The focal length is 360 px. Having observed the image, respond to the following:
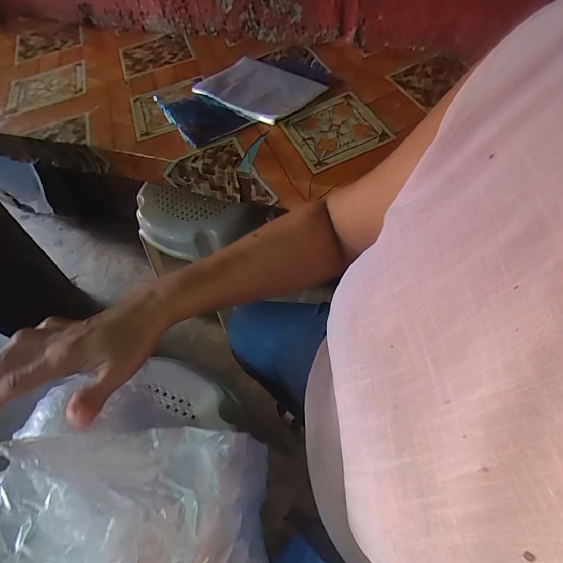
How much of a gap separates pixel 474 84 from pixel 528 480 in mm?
206

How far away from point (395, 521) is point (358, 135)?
0.501 m

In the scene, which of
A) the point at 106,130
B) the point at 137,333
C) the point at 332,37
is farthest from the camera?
the point at 332,37

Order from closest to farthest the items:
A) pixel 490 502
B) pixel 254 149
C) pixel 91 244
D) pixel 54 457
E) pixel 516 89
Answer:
pixel 490 502
pixel 516 89
pixel 54 457
pixel 254 149
pixel 91 244

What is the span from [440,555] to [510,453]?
0.183 feet

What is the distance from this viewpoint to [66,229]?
1441 mm

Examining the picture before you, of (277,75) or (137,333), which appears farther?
(277,75)

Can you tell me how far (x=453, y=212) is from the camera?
7.72 inches

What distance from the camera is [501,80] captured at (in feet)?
0.643

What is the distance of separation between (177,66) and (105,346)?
652 millimetres

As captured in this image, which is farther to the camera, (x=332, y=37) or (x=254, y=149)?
(x=332, y=37)

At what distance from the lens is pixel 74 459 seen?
0.754 ft

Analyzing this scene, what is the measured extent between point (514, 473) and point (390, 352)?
0.082m

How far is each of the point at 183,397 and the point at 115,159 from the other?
0.386 meters

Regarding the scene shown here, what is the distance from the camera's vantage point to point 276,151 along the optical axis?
1.718 ft

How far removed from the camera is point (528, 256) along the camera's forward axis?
0.155m

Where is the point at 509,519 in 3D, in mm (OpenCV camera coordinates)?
(89, 93, 141)

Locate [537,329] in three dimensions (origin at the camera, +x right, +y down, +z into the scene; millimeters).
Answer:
(103, 19, 144)

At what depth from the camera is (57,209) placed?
1.405m

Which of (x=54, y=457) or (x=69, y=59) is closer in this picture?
(x=54, y=457)

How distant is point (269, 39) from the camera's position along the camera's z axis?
0.760m

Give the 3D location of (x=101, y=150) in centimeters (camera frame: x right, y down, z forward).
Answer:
(-28.5, -20.8, 56.3)

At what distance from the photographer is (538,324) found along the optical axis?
0.144 meters
